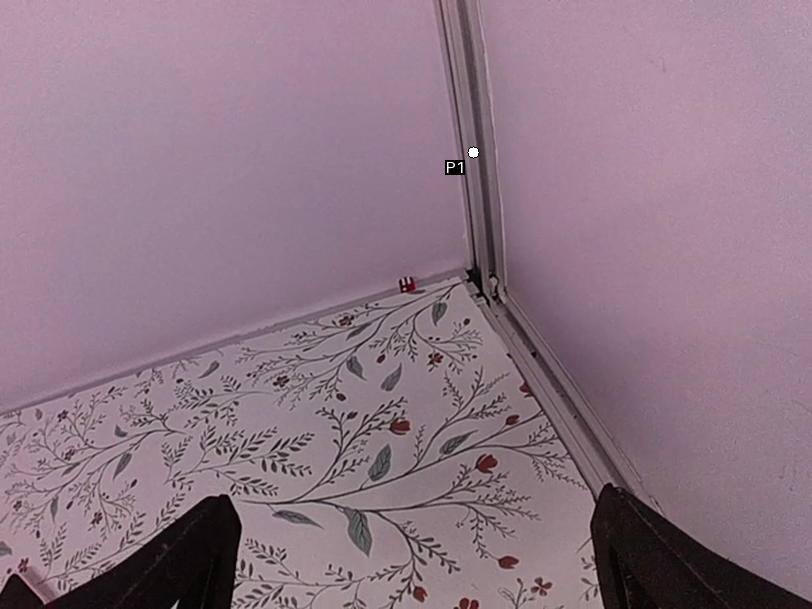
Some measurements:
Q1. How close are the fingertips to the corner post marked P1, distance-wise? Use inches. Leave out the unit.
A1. 14

